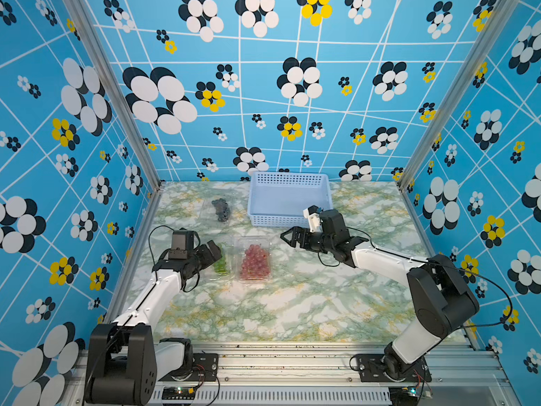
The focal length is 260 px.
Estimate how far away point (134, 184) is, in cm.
109.4
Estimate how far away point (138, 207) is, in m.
1.147
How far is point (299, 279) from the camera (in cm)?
93.1
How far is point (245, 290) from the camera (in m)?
0.904
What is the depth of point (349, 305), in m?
0.868
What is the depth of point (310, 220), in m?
0.849
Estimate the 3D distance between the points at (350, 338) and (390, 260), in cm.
38.3
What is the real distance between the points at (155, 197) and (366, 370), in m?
1.086
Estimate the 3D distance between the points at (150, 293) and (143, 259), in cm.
51.6
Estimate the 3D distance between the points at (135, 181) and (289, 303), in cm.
79.9
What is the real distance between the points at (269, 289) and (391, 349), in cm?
40.3
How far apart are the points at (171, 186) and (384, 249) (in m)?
0.974
